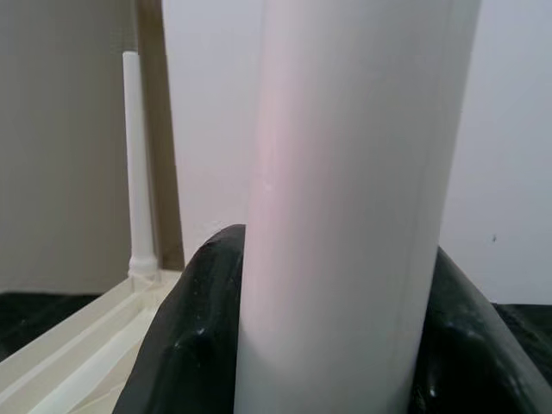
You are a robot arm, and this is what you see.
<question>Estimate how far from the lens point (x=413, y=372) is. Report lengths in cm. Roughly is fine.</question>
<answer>about 6 centimetres</answer>
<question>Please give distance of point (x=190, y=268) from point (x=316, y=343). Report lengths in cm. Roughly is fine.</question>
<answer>about 3 centimetres</answer>
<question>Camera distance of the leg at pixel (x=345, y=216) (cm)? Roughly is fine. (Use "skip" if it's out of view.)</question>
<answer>about 6 centimetres</answer>
